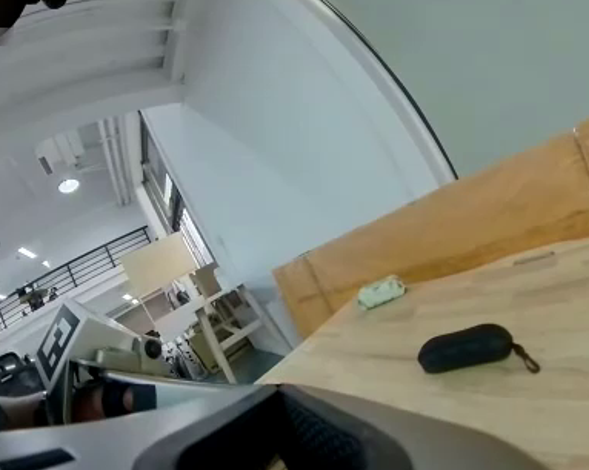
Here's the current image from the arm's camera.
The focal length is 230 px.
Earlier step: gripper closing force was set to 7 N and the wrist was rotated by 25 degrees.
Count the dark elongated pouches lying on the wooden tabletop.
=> There is one dark elongated pouch on the tabletop.
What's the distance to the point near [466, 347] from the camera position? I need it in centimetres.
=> roughly 30 cm
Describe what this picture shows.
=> A tilted view from a gripper shows a light wooden tabletop holding a dark elongated pouch and a small pale green item, with a bright, high-ceilinged workspace behind it.
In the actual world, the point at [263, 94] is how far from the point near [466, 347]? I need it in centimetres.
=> roughly 132 cm
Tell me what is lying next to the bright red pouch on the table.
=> The pouch on the table is black, not bright red, and a small pale green item lies near it.
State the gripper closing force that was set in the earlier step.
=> The gripper closing force was set to 7 N.
